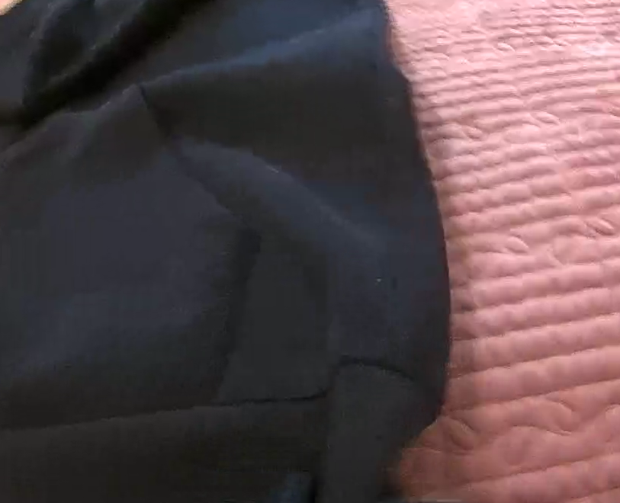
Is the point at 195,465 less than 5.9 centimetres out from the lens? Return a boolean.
false
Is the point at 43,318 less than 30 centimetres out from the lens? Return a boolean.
true
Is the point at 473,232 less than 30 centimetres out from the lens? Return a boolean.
true
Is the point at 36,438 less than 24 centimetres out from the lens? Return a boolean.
true
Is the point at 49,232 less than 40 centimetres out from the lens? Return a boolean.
true
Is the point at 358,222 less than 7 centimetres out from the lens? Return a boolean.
false
